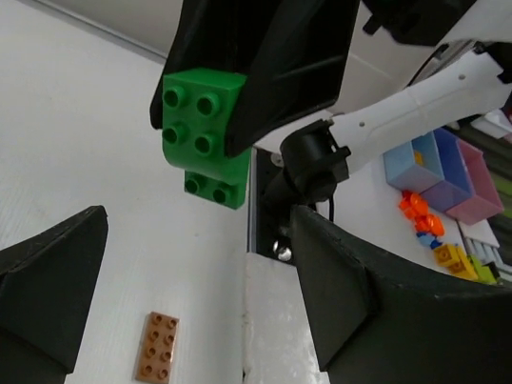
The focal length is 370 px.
Operator: What's the approach distance from the fingertips to the green brick @ 200,96?
[1] 6.8 centimetres
[2] 3.4 centimetres
Robot: [2] 3.4 centimetres
Operator: gripper has to go left to reach the orange-brown lego @ 162,327?
[1] Yes
[2] No
Robot: [1] Yes
Operator: The green brick @ 200,96 sideways from the fingers: how far, in centimeters?
Robot: right: 0.2 centimetres
